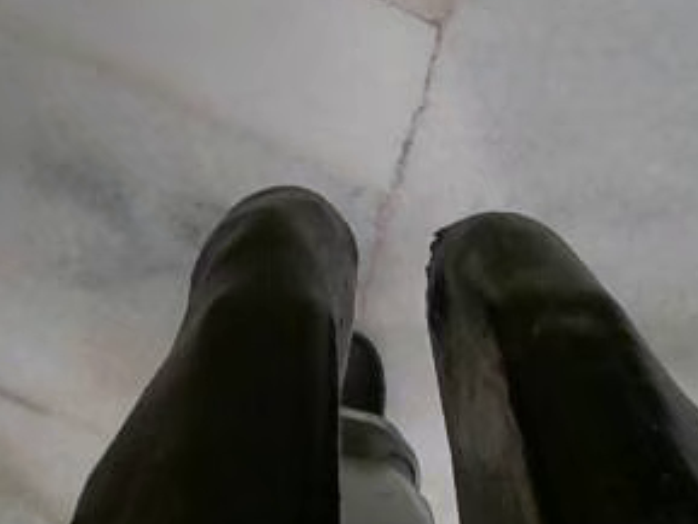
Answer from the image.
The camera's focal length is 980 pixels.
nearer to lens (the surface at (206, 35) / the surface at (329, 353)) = surface at (329, 353)
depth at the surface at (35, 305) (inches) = 25.6
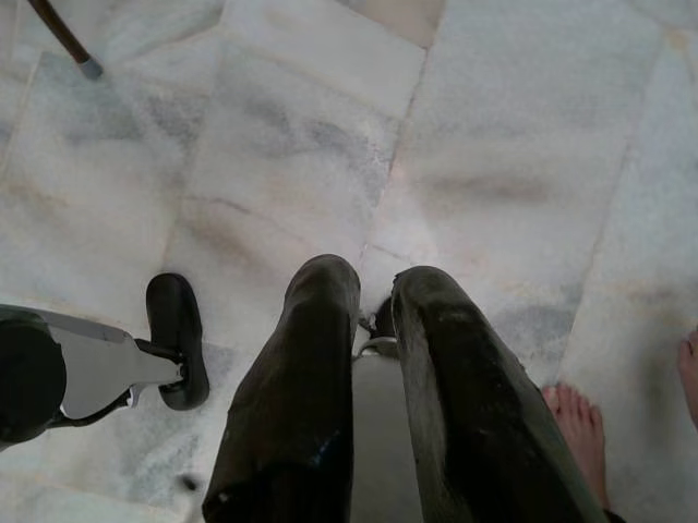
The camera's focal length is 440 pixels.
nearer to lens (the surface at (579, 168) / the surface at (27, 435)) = surface at (27, 435)
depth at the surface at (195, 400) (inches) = 24.4
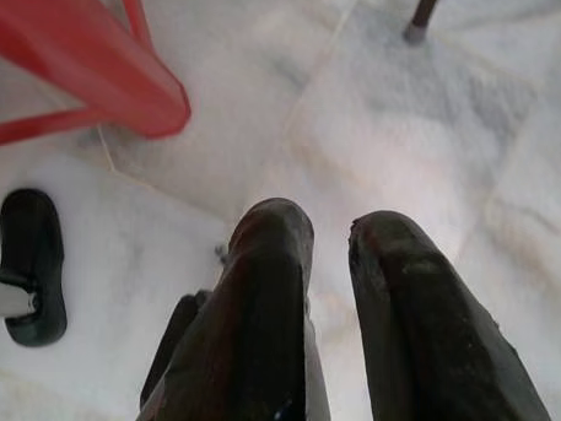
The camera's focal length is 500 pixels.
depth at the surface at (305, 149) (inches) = 25.7
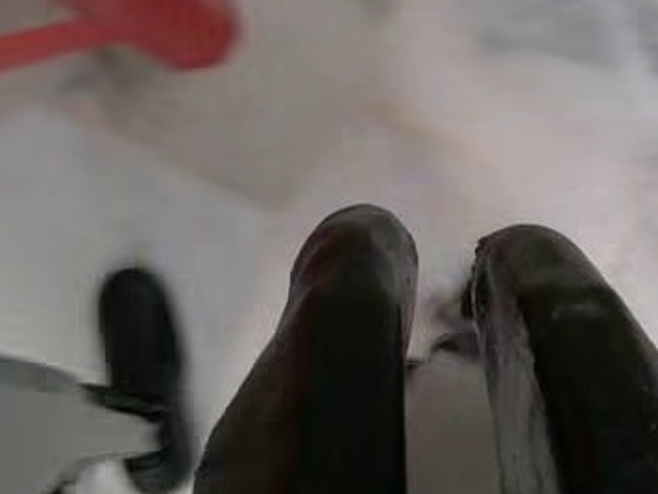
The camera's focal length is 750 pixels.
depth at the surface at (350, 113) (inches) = 26.0
